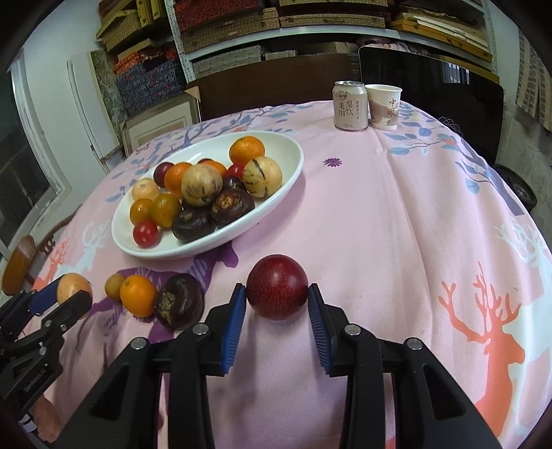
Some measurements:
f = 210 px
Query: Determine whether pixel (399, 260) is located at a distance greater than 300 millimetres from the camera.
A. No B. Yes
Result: A
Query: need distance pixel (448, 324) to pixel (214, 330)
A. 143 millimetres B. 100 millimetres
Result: A
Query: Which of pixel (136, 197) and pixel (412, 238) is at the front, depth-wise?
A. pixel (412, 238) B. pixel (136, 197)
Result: A
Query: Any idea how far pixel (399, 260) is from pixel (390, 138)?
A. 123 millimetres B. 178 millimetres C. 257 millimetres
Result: C
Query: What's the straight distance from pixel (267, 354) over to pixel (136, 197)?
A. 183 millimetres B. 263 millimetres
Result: B
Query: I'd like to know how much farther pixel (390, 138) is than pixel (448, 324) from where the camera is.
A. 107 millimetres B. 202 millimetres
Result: B
